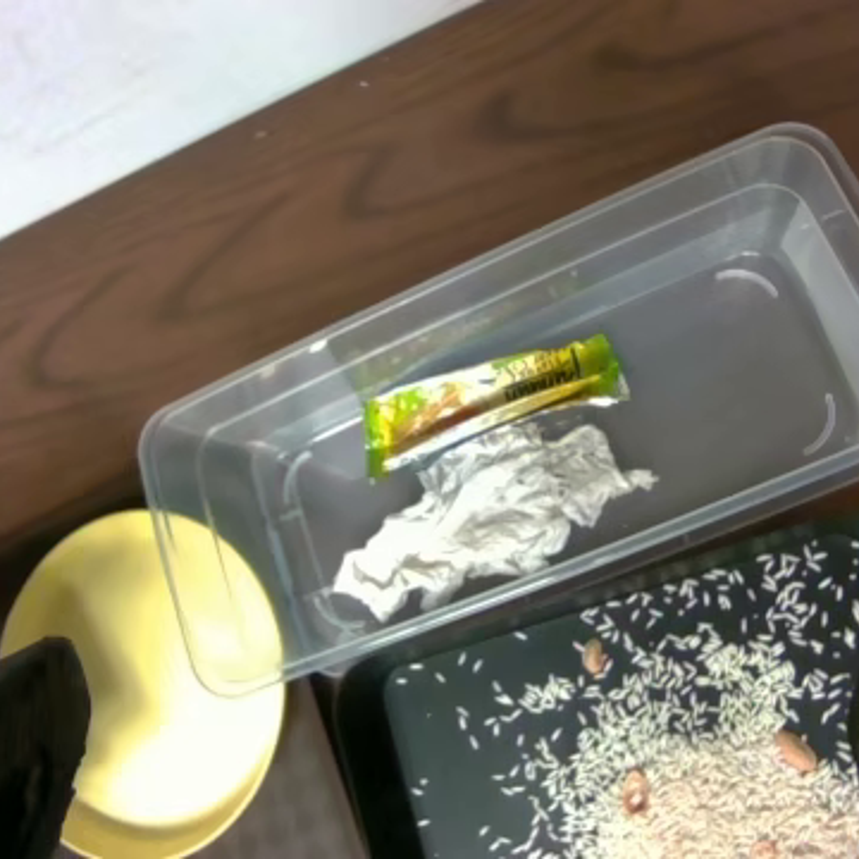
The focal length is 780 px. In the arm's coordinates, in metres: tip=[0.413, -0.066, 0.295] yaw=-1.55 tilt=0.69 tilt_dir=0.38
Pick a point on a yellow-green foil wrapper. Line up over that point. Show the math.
Yellow-green foil wrapper: at (442, 409)
Where the gripper would land: (631, 623)
Offset right in the picture: about -0.088 m
Offset up in the picture: about 0.106 m
Picture right, in the arm's axes = (cos(yaw), sin(yaw)) = (cos(-1.55), sin(-1.55)) = (0.021, -1.000)
Picture up, in the arm's axes = (-sin(yaw), cos(yaw)) = (1.000, 0.021)
Move = offset right * picture right + offset up * picture up = -0.088 * (0.021, -1.000) + 0.106 * (1.000, 0.021) = (0.104, 0.090) m
Target = tip + move = (0.413, -0.066) + (0.104, 0.090) = (0.517, 0.024) m
Length of the move = sqrt(0.104^2 + 0.090^2) = 0.138 m
Lined up to begin with (within 0.02 m)? 0.138 >= 0.02, so no
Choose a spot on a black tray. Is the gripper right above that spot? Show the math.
Black tray: at (373, 728)
Where the gripper would land: (631, 623)
Offset right in the picture: about -0.132 m
Offset up in the picture: about -0.055 m
Picture right, in the arm's axes = (cos(yaw), sin(yaw)) = (cos(-1.55), sin(-1.55)) = (0.021, -1.000)
Picture up, in the arm's axes = (-sin(yaw), cos(yaw)) = (1.000, 0.021)
Move = offset right * picture right + offset up * picture up = -0.132 * (0.021, -1.000) + (-0.055) * (1.000, 0.021) = (-0.058, 0.131) m
Target = tip + move = (0.413, -0.066) + (-0.058, 0.131) = (0.355, 0.065) m
Length of the move = sqrt((-0.058)^2 + 0.131^2) = 0.143 m
Lined up (within 0.02 m)? 0.143 >= 0.02, so no
